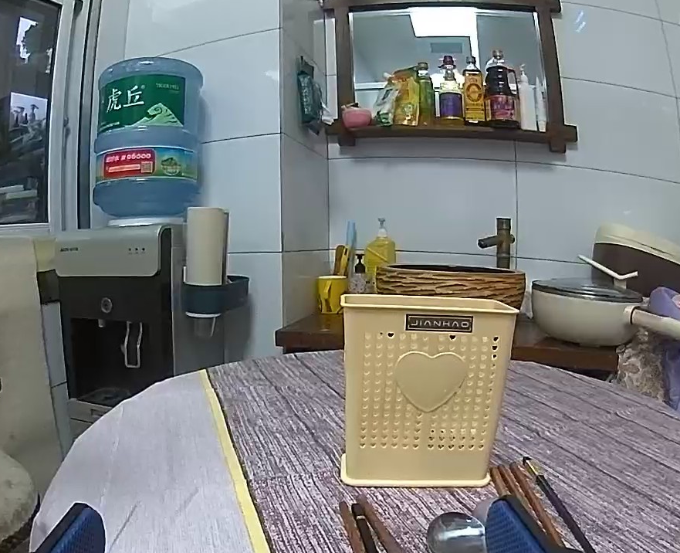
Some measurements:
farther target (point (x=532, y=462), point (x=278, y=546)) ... Point (x=532, y=462).
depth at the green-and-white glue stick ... No green-and-white glue stick visible.
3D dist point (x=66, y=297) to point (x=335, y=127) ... 915 mm.
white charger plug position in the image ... No white charger plug in view.
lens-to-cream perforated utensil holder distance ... 357 mm.
